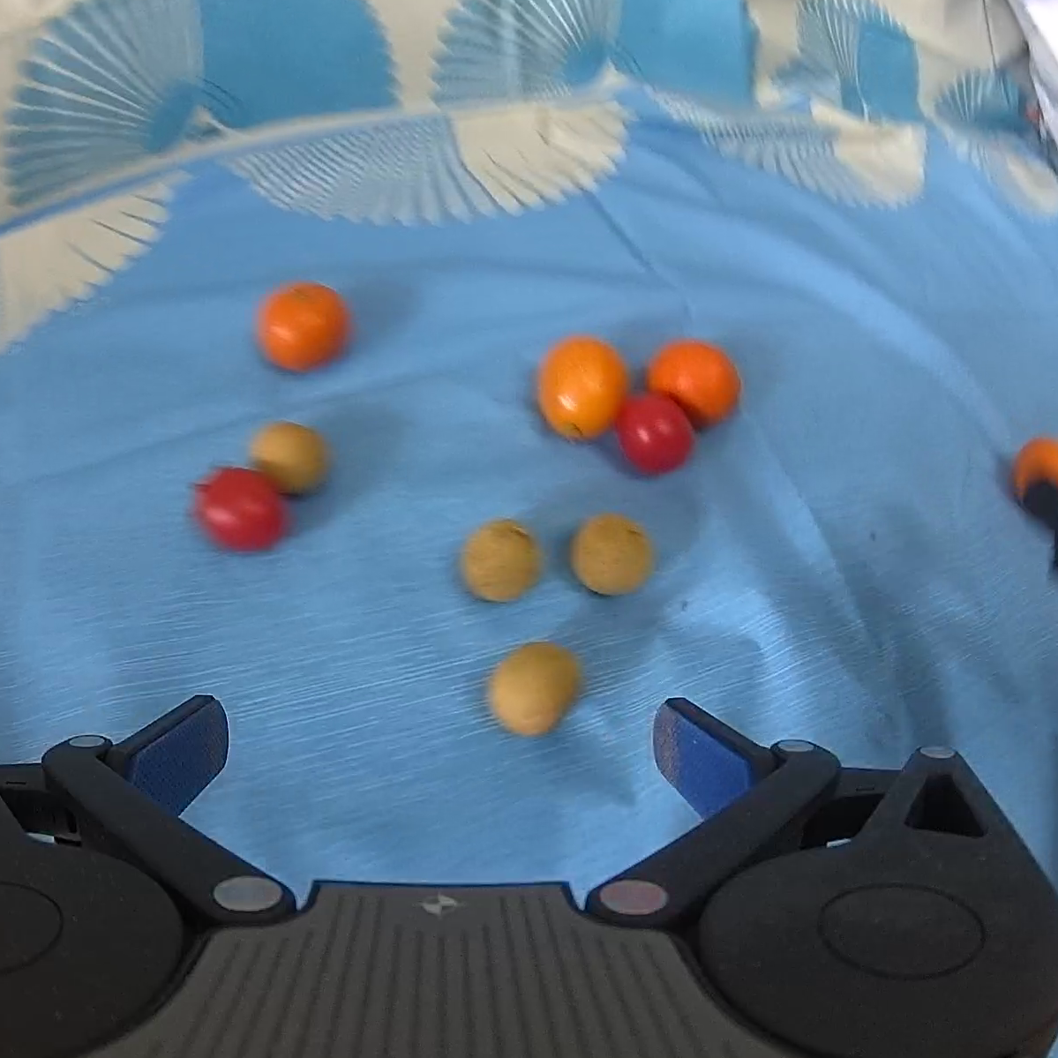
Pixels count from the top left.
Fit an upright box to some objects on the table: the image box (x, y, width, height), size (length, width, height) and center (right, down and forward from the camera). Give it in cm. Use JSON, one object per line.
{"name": "light brown round fruit", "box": [488, 642, 94, 95], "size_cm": [2.7, 2.3, 1.5], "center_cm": [0.2, 4.7, 18.8]}
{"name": "light brown round fruit", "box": [460, 520, 83, 83], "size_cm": [2.3, 2.2, 1.7], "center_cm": [-0.9, 1.2, 20.7]}
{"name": "light brown round fruit", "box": [571, 514, 83, 82], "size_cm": [2.4, 2.3, 1.6], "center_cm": [2.6, 1.0, 21.1]}
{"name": "red cherry tomato", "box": [194, 468, 95, 84], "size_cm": [3.1, 2.2, 2.1], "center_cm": [-9.6, -0.5, 20.7]}
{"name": "light brown round fruit", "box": [249, 422, 81, 74], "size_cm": [2.7, 2.1, 1.8], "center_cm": [-8.3, -2.3, 21.9]}
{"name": "red cherry tomato", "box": [616, 393, 78, 82], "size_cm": [2.7, 2.4, 1.7], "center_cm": [4.7, -3.4, 23.8]}

